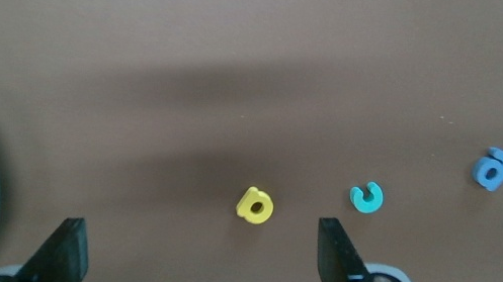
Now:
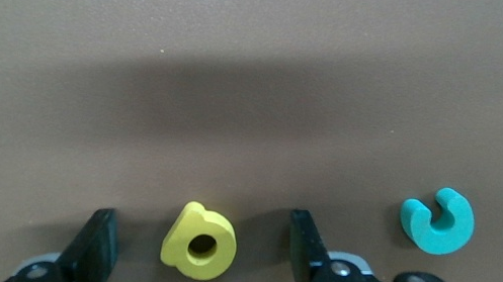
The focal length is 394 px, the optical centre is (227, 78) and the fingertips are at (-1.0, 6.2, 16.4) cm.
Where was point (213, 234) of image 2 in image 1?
[262, 201]
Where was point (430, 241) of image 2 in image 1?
[362, 206]
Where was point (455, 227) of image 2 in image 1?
[374, 200]
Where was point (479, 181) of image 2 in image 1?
[387, 176]
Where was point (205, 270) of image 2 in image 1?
[258, 219]
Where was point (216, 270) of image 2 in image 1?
[263, 218]
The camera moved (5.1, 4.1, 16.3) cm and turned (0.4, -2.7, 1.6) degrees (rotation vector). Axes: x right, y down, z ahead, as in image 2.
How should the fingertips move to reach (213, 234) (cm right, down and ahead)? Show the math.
Match in image 1: (262, 201)
Lens distortion: small
Corrected for the turn = (262, 201) rotated by (-0.4, 2.7, -1.6) degrees = (284, 203)
Disparity in x = 284 - 213 = 71 px
Pixels from centre = 284 - 227 = 57 px
Depth = (focal length * move right - pixels from centre * move ahead) / disparity = (394 * 5.1 - 57 * 16.3) / 71 = (2009.4 - 929.1) / 71 = 1080.3 / 71 = 15.2 cm
Right of the camera = (x - centre x) * depth / focal length = (213 - 227) * 15.2 / 394 = -0.5 cm
Down from the camera = (y - centre y) * depth / focal length = (234 - 78) * 15.2 / 394 = 6.0 cm
Offset = (right, down, depth) - fingertips = (-0.5, 6.0, 15.2) - (-1.0, 6.2, 16.4) = (0.5, -0.2, -1.2) cm
Is that point where the fingertips would close? yes
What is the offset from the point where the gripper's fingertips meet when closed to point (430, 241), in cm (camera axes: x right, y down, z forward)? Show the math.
Match in image 1: (362, 206)
Lens distortion: small
Corrected for the turn = (362, 206) rotated by (-0.4, 2.7, -1.6) degrees = (387, 207)
Disparity in x = 387 - 430 = -43 px
Pixels from centre = 387 - 227 = 160 px
Depth = (focal length * move right - pixels from centre * move ahead) / disparity = (394 * 5.1 - 160 * 16.3) / (-43) = (2009.4 - 2608) / (-43) = -598.6 / (-43) = 13.9 cm
Right of the camera = (x - centre x) * depth / focal length = (430 - 227) * 13.9 / 394 = 7.2 cm
Down from the camera = (y - centre y) * depth / focal length = (241 - 78) * 13.9 / 394 = 5.8 cm
Offset = (right, down, depth) - fingertips = (7.2, 5.8, 13.9) - (-1.0, 6.2, 16.4) = (8.2, -0.4, -2.5) cm
Is that point where the fingertips would close? no
